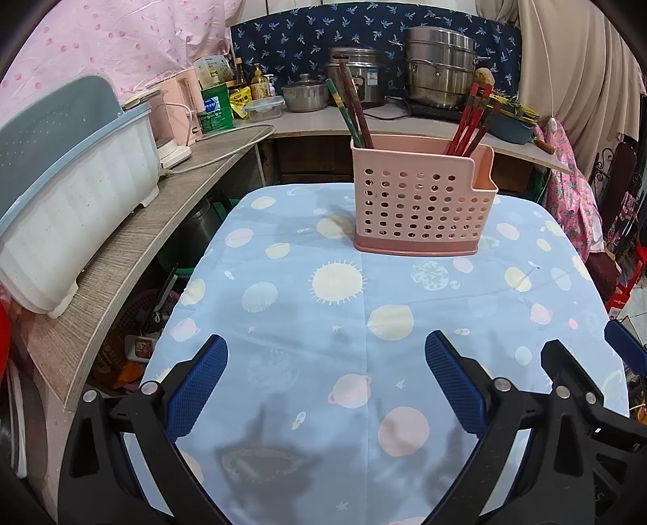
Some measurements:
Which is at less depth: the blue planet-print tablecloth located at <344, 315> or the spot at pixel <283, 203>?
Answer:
blue planet-print tablecloth located at <344, 315>
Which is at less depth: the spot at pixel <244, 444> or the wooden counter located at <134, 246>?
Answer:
spot at pixel <244, 444>
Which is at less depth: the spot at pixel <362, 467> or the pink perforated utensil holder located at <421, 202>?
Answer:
spot at pixel <362, 467>
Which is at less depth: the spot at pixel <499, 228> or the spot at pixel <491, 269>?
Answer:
spot at pixel <491, 269>
